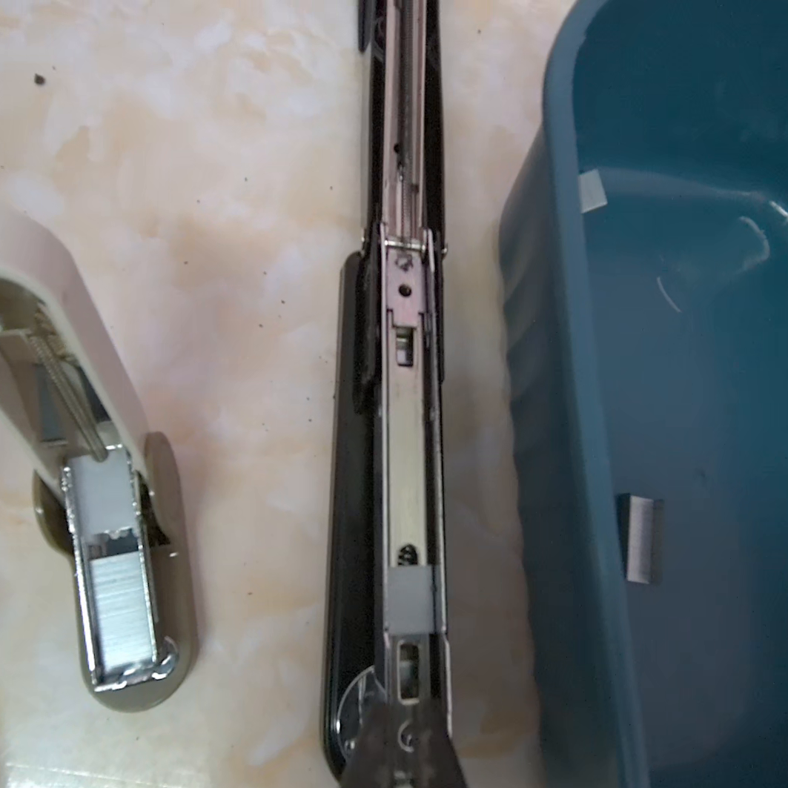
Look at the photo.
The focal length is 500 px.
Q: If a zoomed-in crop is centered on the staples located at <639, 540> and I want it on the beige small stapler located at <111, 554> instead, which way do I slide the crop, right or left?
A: left
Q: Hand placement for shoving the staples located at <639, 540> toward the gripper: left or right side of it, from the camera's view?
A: right
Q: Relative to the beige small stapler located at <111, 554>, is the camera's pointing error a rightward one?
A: yes
